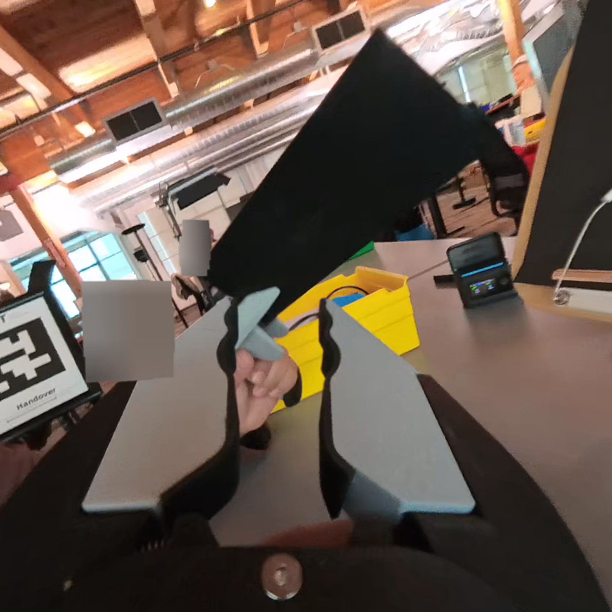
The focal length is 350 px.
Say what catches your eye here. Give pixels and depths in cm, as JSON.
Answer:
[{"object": "screen", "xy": [480, 278], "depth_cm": 53.4}, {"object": "sheet", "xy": [351, 169], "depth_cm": 20.5}, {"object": "white gooseneck stalk", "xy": [575, 252], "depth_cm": 29.7}, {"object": "yellow bin", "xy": [378, 310], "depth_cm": 47.1}, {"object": "grey table", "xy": [551, 422], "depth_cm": 29.2}, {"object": "white patterned card", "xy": [17, 359], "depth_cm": 73.2}]

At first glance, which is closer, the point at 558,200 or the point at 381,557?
the point at 381,557

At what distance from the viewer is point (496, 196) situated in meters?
2.781

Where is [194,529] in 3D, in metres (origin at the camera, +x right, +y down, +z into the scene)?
(-0.018, 0.037, 0.054)

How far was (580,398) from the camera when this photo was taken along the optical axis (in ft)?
0.998

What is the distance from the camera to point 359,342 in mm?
107

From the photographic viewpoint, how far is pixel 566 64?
0.333 metres

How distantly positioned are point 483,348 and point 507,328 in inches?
1.95

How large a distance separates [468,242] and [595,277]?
31.6 centimetres

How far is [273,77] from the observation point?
15.025ft

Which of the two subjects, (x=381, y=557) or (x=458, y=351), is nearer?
(x=381, y=557)

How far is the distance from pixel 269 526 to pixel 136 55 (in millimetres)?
5280

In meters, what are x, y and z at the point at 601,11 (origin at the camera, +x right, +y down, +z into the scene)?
(0.228, -0.226, 0.314)

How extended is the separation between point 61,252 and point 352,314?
5.549 m

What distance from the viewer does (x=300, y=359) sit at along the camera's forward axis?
0.468 m

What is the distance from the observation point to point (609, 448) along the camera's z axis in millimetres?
252

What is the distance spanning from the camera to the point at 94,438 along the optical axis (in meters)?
0.069

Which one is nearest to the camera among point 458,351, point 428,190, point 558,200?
point 428,190
